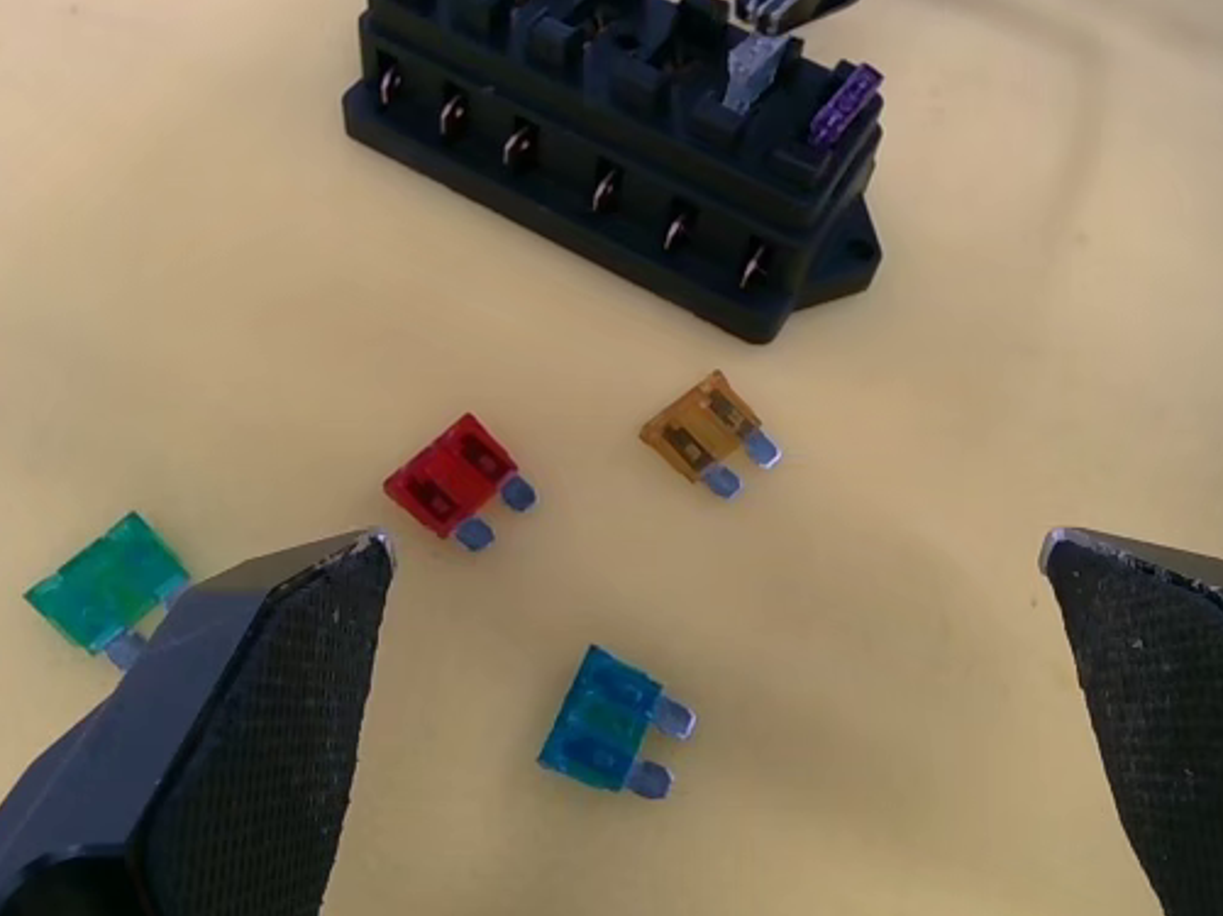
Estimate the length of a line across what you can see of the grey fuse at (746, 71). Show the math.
Physical size ≈ 1.4 cm
Edges: (729, 107), (765, 35)
Size in pixels = √((765 − 729)² + (107 − 35)²) = 80 px
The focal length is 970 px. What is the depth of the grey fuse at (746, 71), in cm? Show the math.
Distance = focal length × physical size / size in pixels = 970 × 1.4 / 80 = 17.0 cm
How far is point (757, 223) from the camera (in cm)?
16.3
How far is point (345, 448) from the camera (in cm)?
15.4
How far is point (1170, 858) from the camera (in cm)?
8.0
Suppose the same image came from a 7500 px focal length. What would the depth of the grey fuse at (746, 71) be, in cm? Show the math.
Distance = focal length × physical size / size in pixels = 7500 × 1.4 / 80 = 131.2 cm
